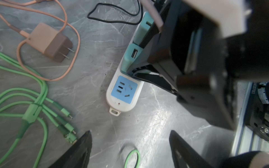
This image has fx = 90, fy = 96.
The left-right offset of the power strip near x=123, y=101 with respect to the end effector is 1.2 cm to the left.
In the left-right direction, the pink-brown plug near x=49, y=42 is displaced from the claw by 12.5 cm to the left.
The remaining forward travel before the fingers are even with the pink-brown plug near x=49, y=42 is 9.2 cm.
Projected onto the approach axis, the distance from the fingertips to the power strip near x=123, y=101 comes to 5.5 cm.
